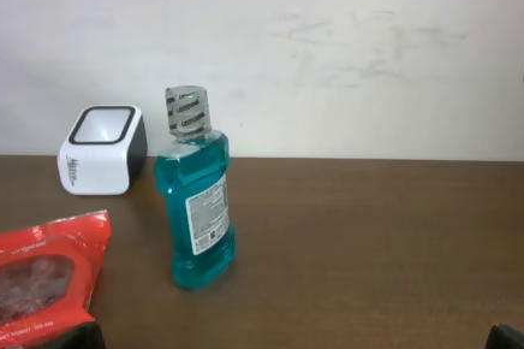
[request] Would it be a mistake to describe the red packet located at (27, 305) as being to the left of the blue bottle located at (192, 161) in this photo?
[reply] no
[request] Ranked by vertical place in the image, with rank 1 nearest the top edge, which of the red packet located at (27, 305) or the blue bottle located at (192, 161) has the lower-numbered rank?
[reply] the blue bottle
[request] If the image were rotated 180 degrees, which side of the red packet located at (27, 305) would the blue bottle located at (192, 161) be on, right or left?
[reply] left
